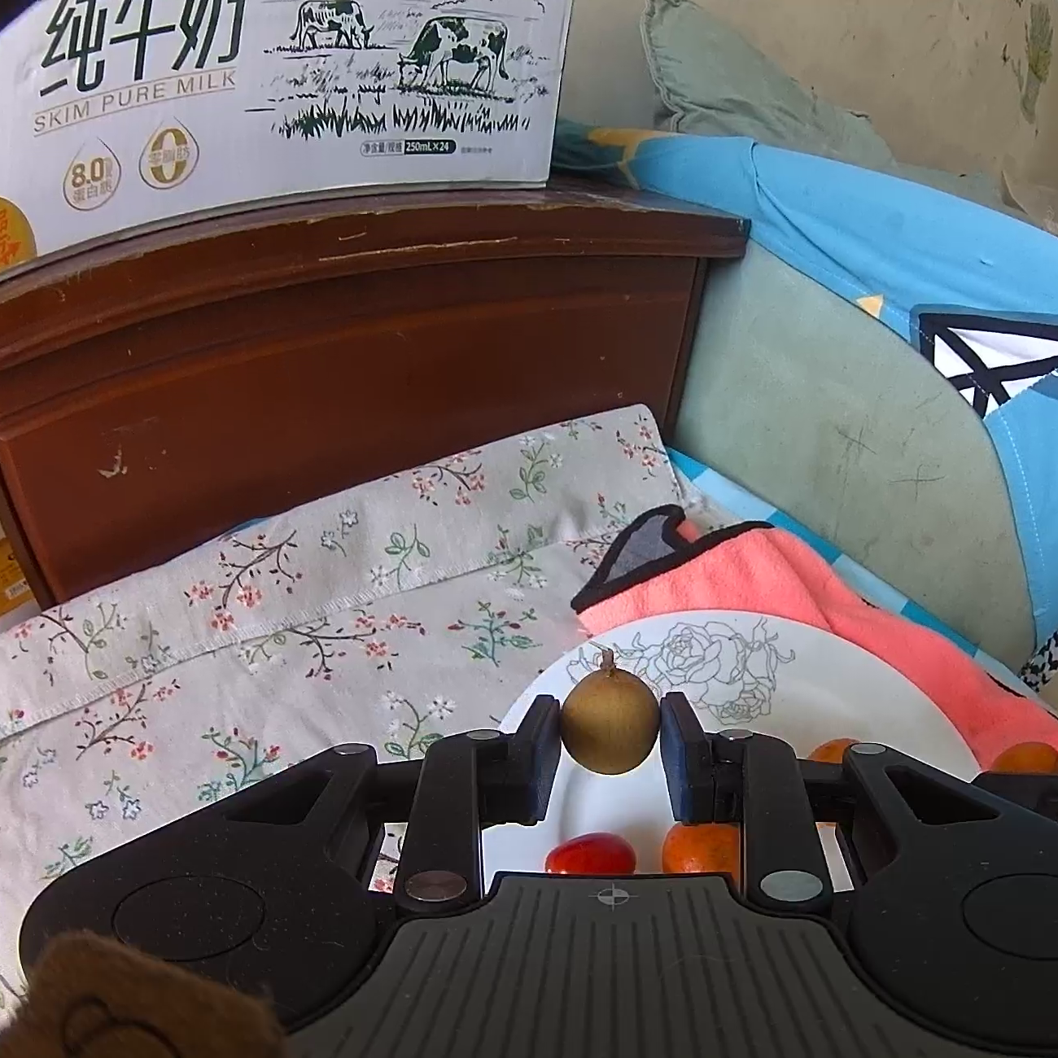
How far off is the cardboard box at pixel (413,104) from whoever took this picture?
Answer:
Estimated at 24.0 centimetres.
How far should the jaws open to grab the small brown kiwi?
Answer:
Something like 2.4 centimetres.
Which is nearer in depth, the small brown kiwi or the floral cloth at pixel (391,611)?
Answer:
Looks like the small brown kiwi.
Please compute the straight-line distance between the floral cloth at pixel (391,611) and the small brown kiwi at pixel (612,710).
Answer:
It's about 17.1 centimetres.
